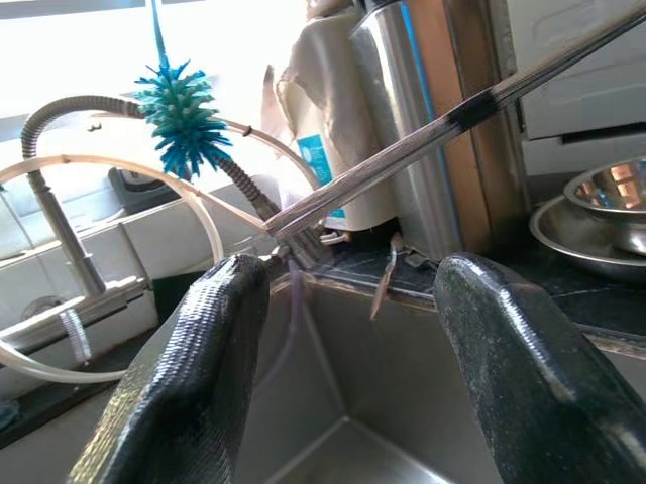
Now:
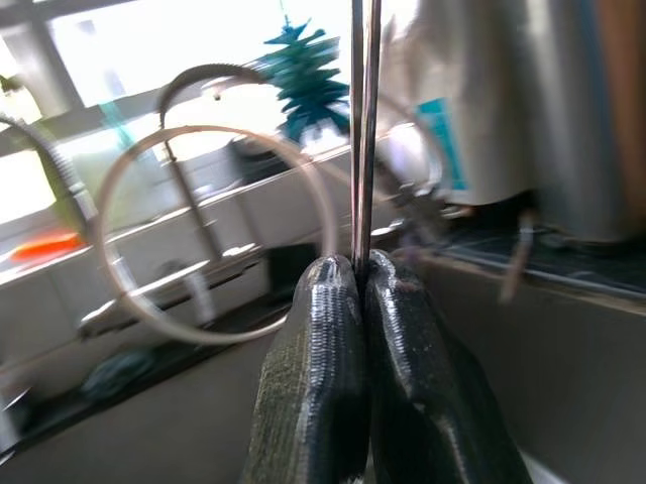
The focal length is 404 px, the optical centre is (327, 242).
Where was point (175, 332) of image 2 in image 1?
[46, 374]
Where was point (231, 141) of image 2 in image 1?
[113, 171]
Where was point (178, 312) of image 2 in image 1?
[51, 352]
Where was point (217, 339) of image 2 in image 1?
[97, 377]
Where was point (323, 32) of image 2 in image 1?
[203, 73]
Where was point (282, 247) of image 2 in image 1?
[169, 277]
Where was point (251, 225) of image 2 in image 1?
[136, 256]
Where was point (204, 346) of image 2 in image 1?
[83, 386]
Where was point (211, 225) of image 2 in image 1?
[89, 257]
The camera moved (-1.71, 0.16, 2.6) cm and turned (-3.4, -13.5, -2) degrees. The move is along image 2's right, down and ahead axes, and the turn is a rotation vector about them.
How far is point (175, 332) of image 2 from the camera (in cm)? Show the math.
Match in image 1: (46, 374)
Lens distortion: small
With the camera's turn undone = (46, 374) rotated by (3.4, 13.5, 2) degrees = (169, 327)
Shift in x = 169 - 175 = -6 px, too small to triangulate
Depth ≈ 37.5 cm
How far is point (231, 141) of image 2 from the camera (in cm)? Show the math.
Match in image 1: (113, 171)
Lens distortion: small
With the camera's turn undone = (113, 171) rotated by (3.4, 13.5, 2) degrees = (224, 148)
Shift in x = 224 - 231 = -7 px, too small to triangulate
Depth ≈ 48.0 cm
